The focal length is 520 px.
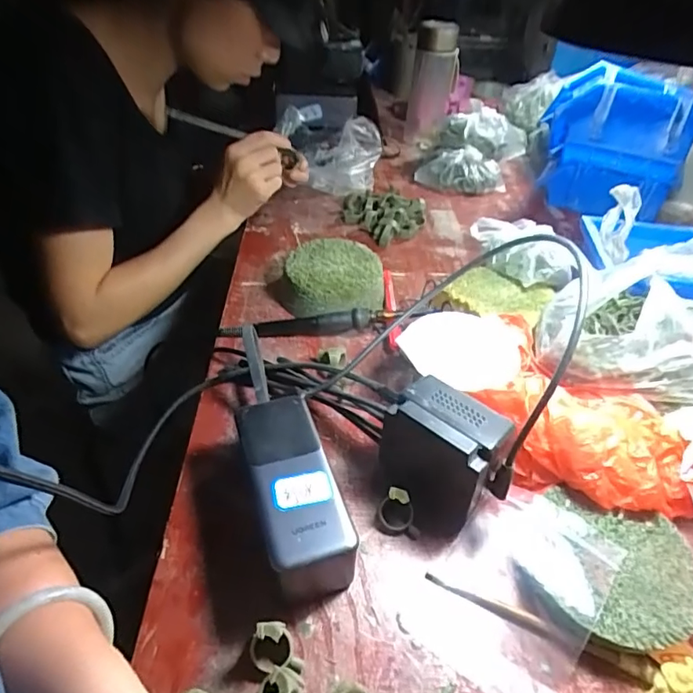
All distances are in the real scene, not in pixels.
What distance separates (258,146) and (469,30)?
882mm

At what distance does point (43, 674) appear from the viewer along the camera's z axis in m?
0.22

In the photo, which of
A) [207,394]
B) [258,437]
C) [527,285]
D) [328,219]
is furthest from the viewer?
[328,219]

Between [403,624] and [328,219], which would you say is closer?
[403,624]

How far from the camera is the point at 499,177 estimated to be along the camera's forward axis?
829 millimetres

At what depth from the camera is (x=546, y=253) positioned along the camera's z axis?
52.8 cm

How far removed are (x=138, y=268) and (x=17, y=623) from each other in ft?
1.33

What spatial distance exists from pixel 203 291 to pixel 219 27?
0.34 meters

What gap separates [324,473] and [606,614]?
18.8cm

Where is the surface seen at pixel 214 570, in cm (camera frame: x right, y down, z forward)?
(-8.6, 14.6, 34.0)

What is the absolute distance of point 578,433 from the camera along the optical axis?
0.36m

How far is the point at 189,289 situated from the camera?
73.6cm

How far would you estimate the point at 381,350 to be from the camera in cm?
51.2

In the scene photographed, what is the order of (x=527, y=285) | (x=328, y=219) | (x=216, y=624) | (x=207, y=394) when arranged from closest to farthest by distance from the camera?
(x=216, y=624), (x=207, y=394), (x=527, y=285), (x=328, y=219)

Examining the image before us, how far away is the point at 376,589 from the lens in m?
0.34

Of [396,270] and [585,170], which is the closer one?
[396,270]

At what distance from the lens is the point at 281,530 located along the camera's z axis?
310 mm

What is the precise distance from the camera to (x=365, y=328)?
0.51 m

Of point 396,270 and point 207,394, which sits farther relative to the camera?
point 396,270

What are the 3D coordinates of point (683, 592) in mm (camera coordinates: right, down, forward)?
(210, 153, 324)

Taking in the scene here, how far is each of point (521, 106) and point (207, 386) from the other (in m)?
0.82

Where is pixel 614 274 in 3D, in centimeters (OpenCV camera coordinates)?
(22.7, -6.1, 44.0)

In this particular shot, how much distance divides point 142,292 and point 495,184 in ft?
1.85
